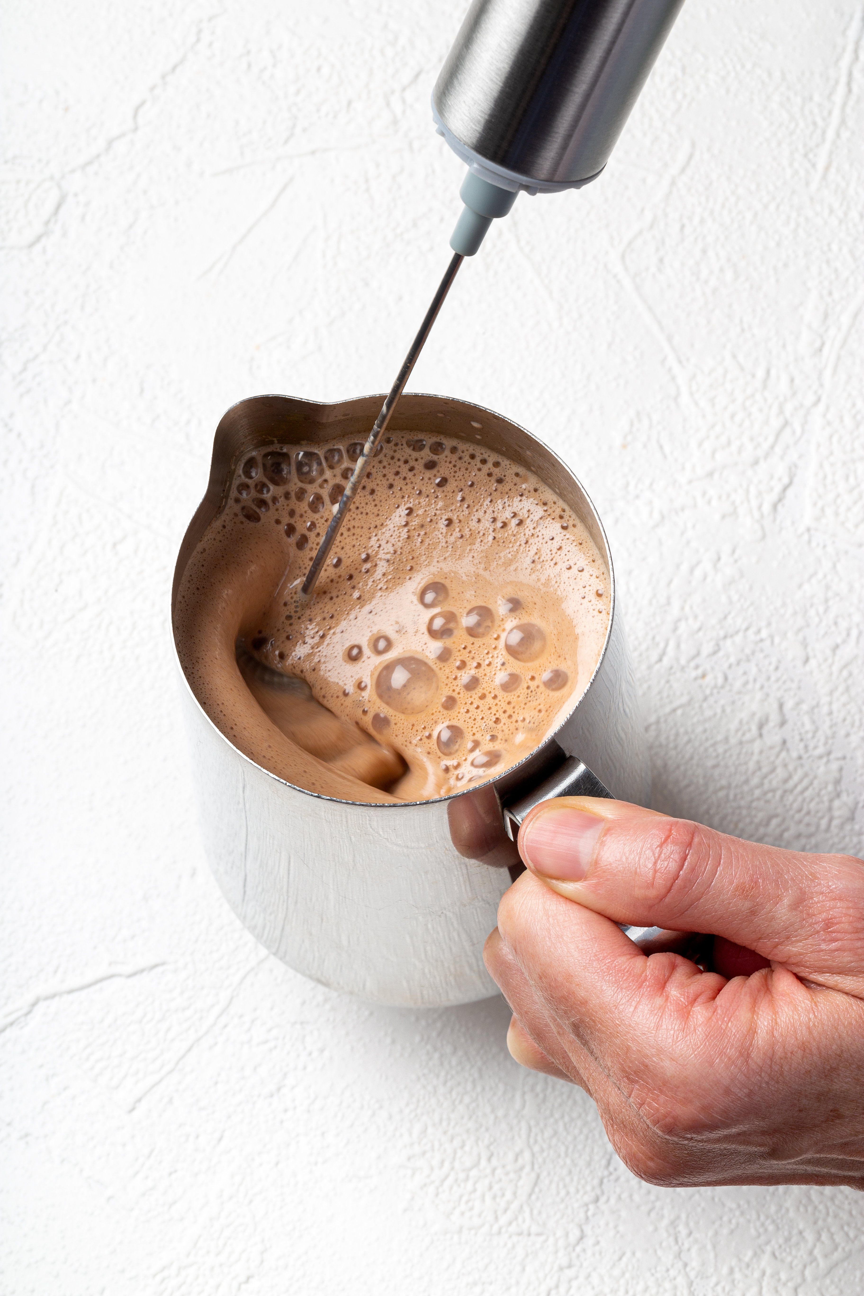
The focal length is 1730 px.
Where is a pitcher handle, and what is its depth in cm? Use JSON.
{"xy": [593, 787], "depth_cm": 30.7}
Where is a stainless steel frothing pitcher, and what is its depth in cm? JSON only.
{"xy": [397, 857], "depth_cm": 31.2}
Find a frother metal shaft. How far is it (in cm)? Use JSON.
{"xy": [378, 427], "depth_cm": 33.2}
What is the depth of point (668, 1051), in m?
0.30
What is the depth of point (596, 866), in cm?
30.2
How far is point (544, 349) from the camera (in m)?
0.44
